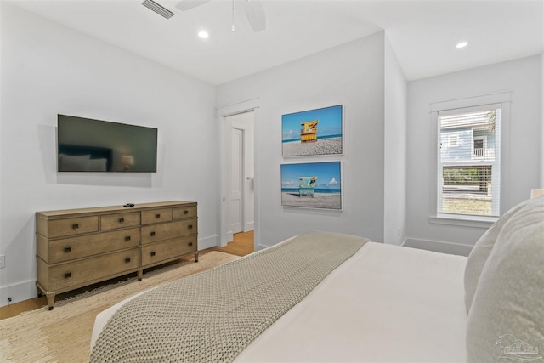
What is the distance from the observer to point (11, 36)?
7.54ft

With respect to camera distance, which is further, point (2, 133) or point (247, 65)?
point (247, 65)

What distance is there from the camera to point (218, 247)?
13.7 feet

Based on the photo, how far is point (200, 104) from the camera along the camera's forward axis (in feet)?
13.3

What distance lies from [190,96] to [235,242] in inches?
105

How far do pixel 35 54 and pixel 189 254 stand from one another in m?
2.77

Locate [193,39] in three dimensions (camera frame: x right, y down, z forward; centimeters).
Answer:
(-93, -169, 288)

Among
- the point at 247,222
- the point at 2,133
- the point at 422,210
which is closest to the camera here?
the point at 2,133

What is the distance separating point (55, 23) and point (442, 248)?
5.77 m

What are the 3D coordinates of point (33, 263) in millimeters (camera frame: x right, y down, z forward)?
(-2401, 822, 2438)

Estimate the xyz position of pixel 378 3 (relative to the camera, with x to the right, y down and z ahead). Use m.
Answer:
(1.00, -1.67, 2.28)

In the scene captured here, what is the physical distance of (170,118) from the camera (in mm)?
3646

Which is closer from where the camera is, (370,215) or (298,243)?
(298,243)

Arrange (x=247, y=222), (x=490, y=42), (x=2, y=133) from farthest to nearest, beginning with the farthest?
(x=247, y=222) → (x=490, y=42) → (x=2, y=133)

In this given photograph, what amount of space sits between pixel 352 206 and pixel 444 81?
267cm

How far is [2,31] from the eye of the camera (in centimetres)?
225

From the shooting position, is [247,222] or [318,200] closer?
[318,200]

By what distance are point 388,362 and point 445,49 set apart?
12.3 feet

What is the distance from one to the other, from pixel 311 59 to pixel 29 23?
10.00ft

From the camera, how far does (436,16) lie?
2447 mm

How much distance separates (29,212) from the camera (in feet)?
7.89

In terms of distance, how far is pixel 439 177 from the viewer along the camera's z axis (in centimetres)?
386

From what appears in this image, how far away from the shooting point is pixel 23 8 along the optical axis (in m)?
2.35
